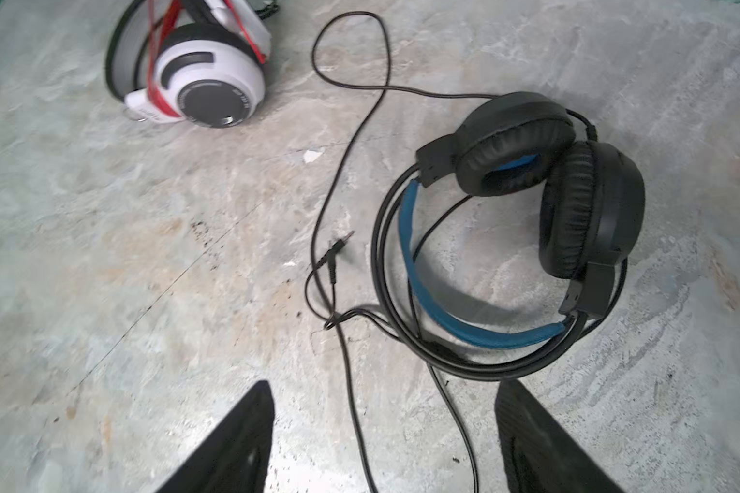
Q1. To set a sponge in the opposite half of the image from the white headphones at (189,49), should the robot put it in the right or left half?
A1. right

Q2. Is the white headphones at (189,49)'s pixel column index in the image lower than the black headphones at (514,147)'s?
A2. yes

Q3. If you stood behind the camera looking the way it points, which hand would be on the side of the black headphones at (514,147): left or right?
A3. right

